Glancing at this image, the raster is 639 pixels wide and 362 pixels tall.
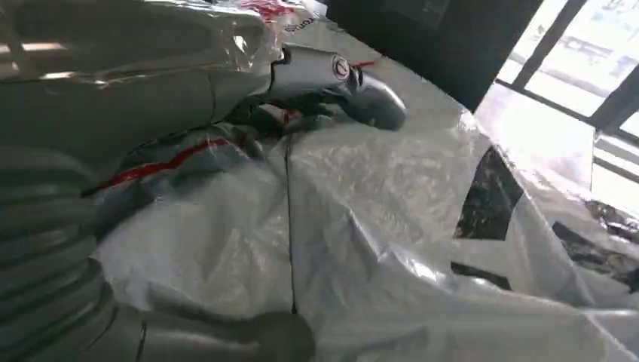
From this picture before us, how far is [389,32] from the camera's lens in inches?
9.52

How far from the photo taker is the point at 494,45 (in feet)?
0.680

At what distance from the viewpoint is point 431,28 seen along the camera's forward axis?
0.224 m

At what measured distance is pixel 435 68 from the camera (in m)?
0.233

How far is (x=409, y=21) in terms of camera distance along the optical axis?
23.0 cm

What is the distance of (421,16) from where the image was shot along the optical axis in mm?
224

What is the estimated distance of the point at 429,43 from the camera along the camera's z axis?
22.9 cm

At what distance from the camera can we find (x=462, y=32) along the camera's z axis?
0.214 metres

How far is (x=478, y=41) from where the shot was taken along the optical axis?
212 millimetres
